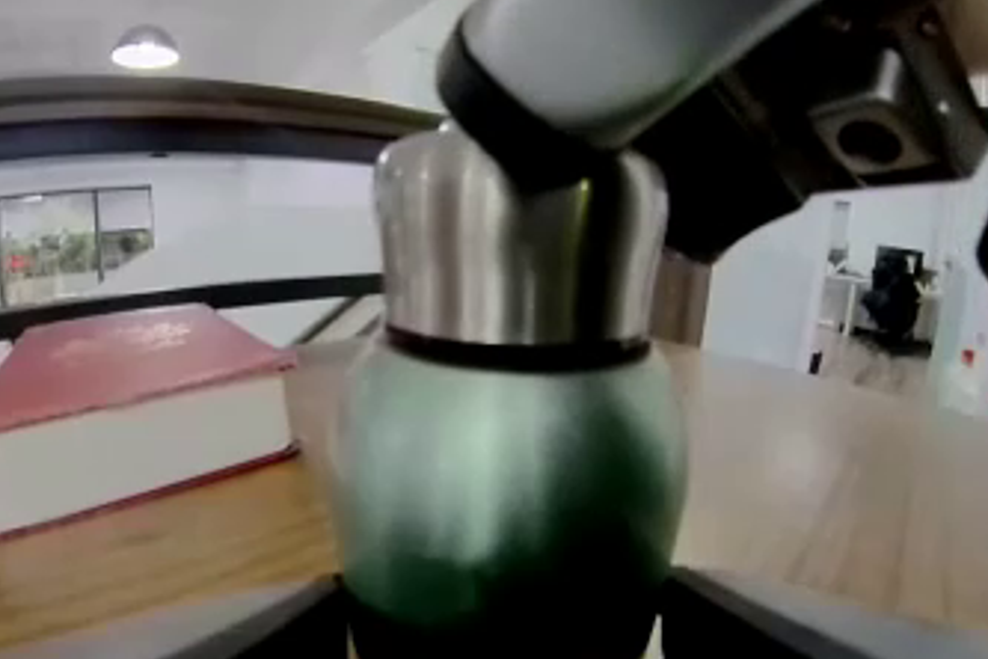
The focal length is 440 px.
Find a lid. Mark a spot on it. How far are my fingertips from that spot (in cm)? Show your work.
Where the fingertips would meet: pixel (523, 572), depth ≈ 11.0 cm
Lid: pixel (482, 265), depth ≈ 6.6 cm
Forward = object depth − fingertip depth = 6.6 − 11.0 = -4.4 cm
Right of the fingertips ≈ -1.0 cm
Down from the fingertips ≈ -6.9 cm
Distance = √(forward² + right² + down²) = √((-4.4)² + (-1.0)² + (-6.9)²) = 8.2 cm
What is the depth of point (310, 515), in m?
0.179
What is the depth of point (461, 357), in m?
0.070
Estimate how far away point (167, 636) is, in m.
0.063
